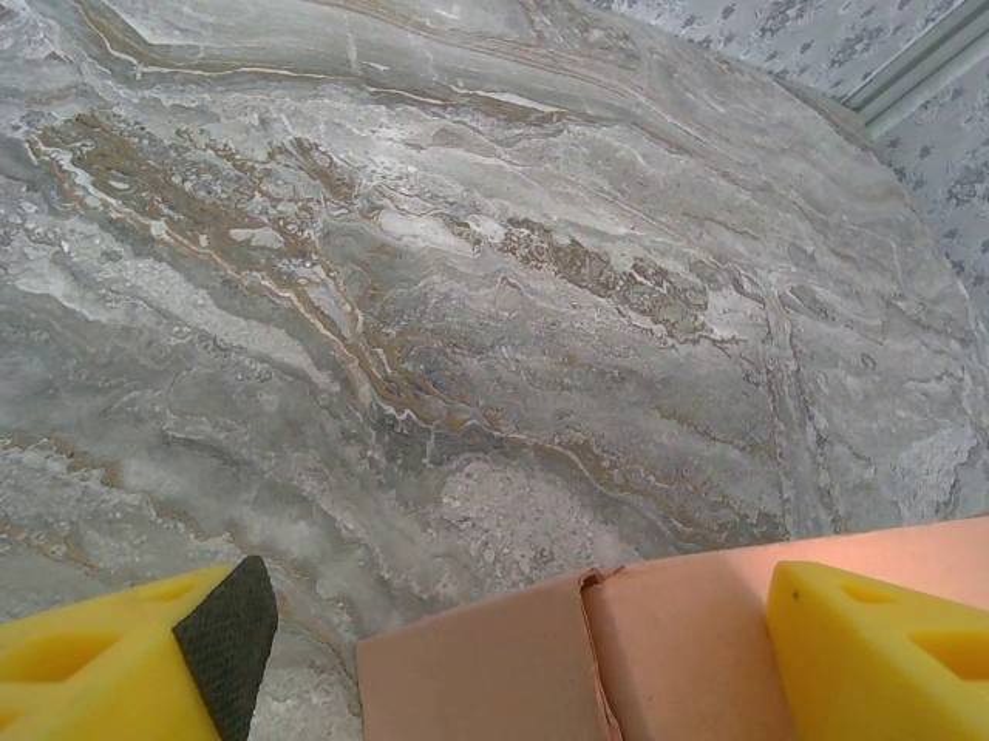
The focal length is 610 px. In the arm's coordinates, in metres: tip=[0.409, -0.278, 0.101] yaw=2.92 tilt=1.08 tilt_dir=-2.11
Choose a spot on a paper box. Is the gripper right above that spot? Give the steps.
Paper box: pixel (617, 656)
Going straight down, the gripper lands at: (362, 649)
Offset right in the image ≈ 0.010 m
Offset up in the image ≈ -0.009 m
Image right, in the arm's axes = (cos(yaw), sin(yaw)) = (cos(2.92), sin(2.92)) = (-0.976, 0.220)
Image up, in the arm's axes = (-sin(yaw), cos(yaw)) = (-0.220, -0.976)
Move = offset right × image right + offset up × image up = 0.010 × (-0.976, 0.220) + (-0.009) × (-0.220, -0.976) = (-0.008, 0.011) m
Goal = tip + move = (0.409, -0.278) + (-0.008, 0.011) = (0.401, -0.267) m
Length of the move = √((-0.008)² + 0.011²) = 0.014 m
Lined up (within 0.02 m)? 0.014 < 0.02, so yes
